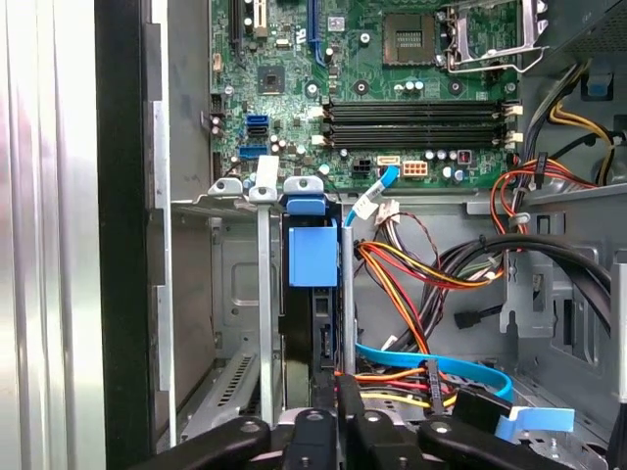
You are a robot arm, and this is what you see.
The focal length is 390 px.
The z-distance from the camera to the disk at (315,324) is 17.6 centimetres.
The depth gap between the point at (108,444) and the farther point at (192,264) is 11.3 centimetres.
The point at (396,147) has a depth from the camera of 30.3 centimetres.
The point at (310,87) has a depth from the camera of 30.6 centimetres.
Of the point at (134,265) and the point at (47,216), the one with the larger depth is the point at (47,216).
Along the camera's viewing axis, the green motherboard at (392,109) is 30.2 centimetres out.
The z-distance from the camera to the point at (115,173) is 15.4 centimetres.
